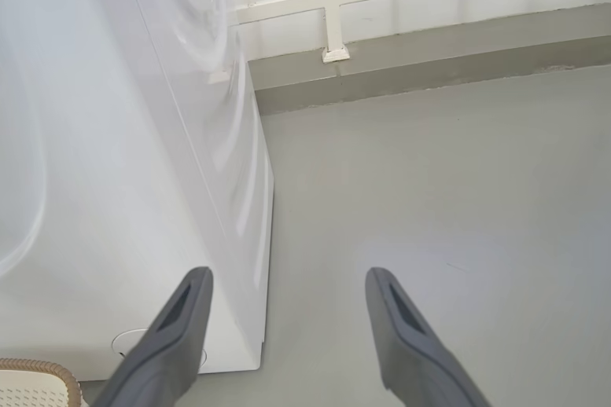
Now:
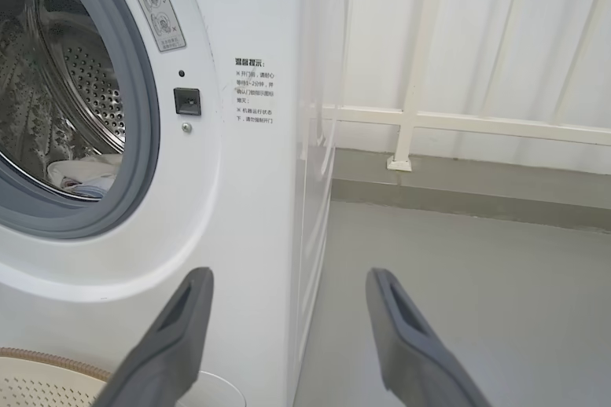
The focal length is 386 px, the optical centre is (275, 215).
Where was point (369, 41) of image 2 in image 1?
out of view
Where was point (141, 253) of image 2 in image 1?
[5, 214]
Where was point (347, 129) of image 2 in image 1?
[272, 31]
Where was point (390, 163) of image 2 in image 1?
[325, 56]
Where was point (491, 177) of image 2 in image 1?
[437, 42]
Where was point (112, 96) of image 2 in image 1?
out of view
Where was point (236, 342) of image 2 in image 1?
[159, 286]
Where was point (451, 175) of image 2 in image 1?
[395, 51]
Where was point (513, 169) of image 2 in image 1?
[459, 28]
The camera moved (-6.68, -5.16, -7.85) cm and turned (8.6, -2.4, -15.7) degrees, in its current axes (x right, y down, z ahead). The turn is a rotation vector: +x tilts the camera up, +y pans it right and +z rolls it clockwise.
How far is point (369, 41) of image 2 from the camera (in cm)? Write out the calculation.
Match in image 1: out of view, so can't triangulate
Depth ~ 94.8 cm
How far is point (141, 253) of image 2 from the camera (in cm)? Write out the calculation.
Match in image 1: (5, 214)
Lens distortion: small
Without the rotation = (5, 214) rotated by (-8.6, 2.4, 15.7) degrees = (31, 202)
Shift in x = 31 - 141 = -110 px
Pixels from centre = 31 - 275 = -244 px
Depth = (focal length * move right - pixels from centre * move ahead) / shift = (386 * (-6.68) - (-244) * (-7.85)) / (-110) = (-2578.48 - 1915.4) / (-110) = -4493.88 / (-110) = 40.9 cm
